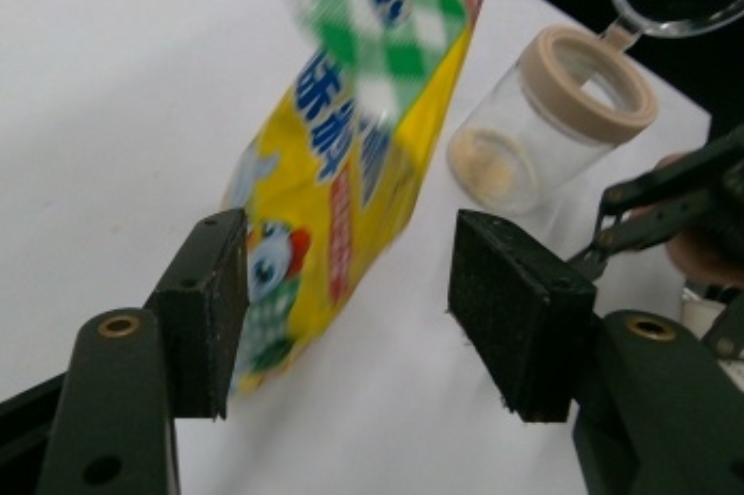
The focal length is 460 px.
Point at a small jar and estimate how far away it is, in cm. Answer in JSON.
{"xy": [570, 105], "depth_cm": 24.5}
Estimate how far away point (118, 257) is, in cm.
22.3
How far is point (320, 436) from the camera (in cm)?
21.2
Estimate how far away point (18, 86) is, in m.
0.252
